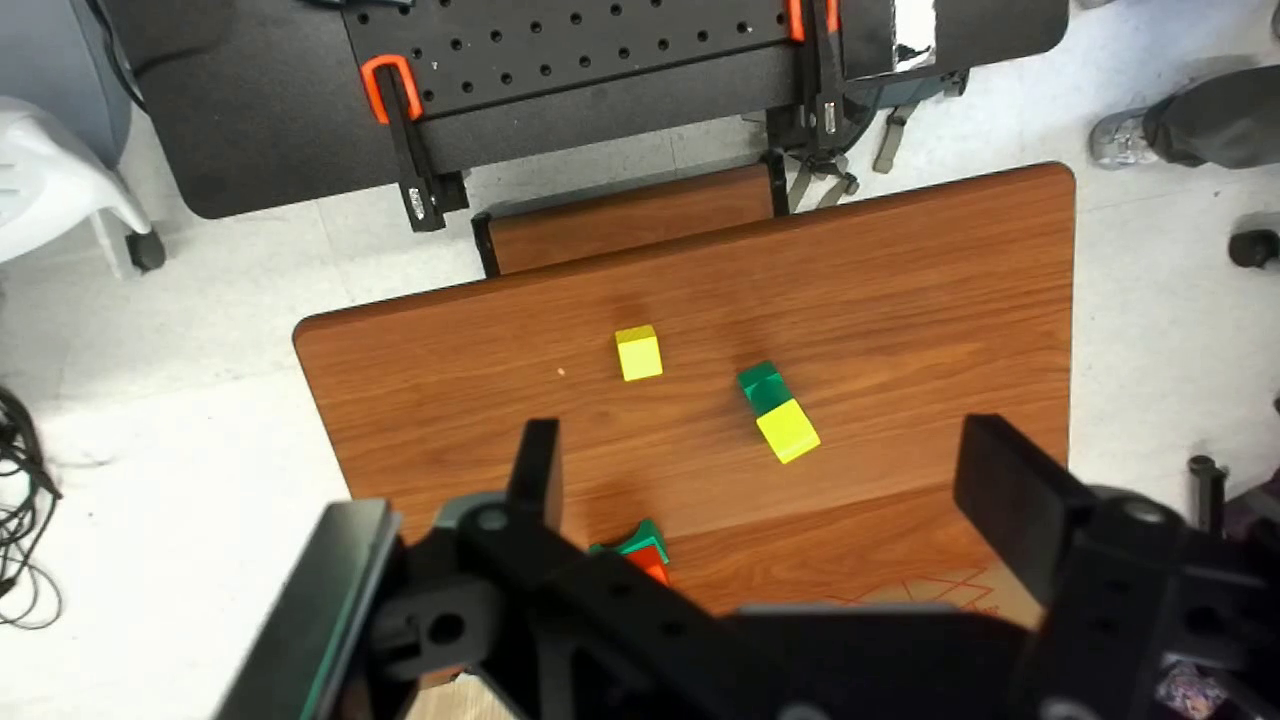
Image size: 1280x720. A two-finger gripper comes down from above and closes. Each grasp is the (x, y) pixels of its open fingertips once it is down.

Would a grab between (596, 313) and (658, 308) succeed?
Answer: No

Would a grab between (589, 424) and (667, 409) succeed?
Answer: No

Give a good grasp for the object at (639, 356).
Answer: [[606, 355], [669, 341]]

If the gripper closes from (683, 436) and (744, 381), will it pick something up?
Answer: No

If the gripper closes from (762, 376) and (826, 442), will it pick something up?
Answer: Yes

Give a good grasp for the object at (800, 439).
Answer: [[751, 440], [814, 401]]

